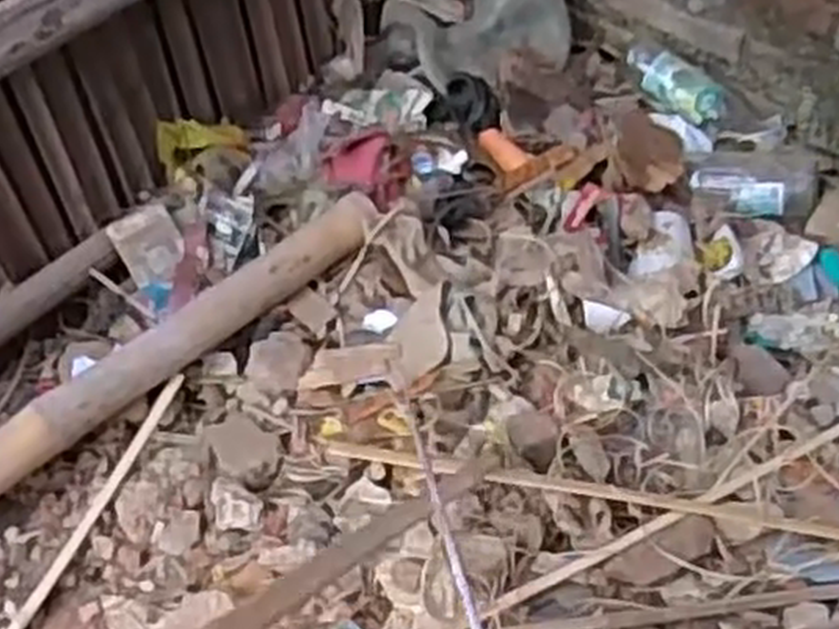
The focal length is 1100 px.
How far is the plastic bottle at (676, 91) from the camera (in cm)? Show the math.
Opposite edges: (626, 58), (724, 113)
Actual span: about 14.7 cm
Apparent span = sqrt((724 - 626)^2 + (113 - 58)^2) = 112 px
Depth = focal length * actual span / apparent span = 1100 * 14.7 / 112 = 144.4 cm
